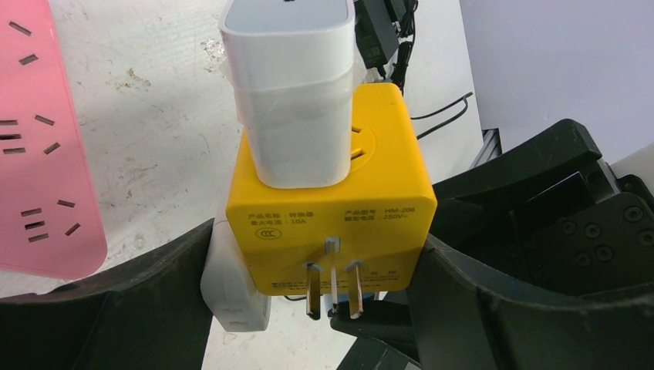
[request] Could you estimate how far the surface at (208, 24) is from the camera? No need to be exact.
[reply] It's 25 centimeters away.
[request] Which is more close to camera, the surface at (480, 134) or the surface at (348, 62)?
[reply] Going with the surface at (348, 62).
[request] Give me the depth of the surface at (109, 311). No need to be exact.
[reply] The camera is 7 centimeters from the surface at (109, 311).
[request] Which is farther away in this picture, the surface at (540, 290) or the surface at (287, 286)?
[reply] I'd go with the surface at (287, 286).
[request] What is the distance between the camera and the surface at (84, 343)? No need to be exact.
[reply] Around 6 centimeters.
